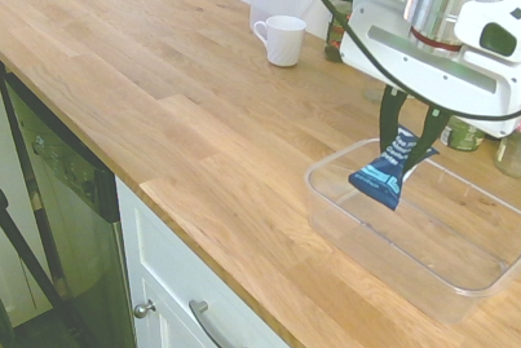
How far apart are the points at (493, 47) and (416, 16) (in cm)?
7.2
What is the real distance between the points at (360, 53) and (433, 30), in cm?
10.3
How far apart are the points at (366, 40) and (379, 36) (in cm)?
1.5
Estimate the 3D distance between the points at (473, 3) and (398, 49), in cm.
9.5
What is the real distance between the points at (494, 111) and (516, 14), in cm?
8.6
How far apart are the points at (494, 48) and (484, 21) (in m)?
0.03
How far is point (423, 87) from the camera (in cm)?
50.6
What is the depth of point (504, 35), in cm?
42.1
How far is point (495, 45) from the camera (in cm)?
42.9
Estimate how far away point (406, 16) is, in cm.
46.8
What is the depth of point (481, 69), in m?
0.46
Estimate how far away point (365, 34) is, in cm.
52.2
